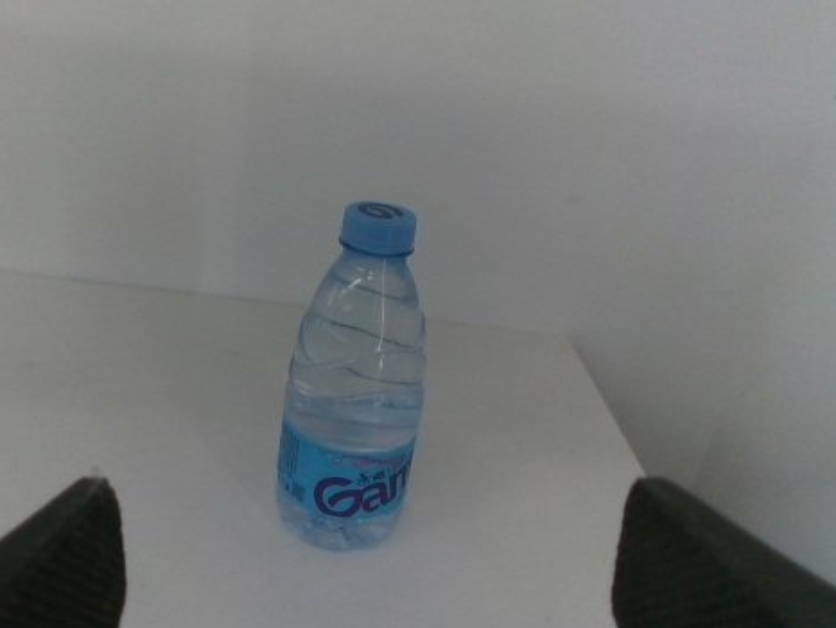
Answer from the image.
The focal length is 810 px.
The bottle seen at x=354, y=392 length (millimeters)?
Roughly 164 mm at its longest.
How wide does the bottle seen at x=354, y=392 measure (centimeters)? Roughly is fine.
It's about 6 cm across.
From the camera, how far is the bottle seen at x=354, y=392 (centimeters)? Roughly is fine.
Close to 35 cm.
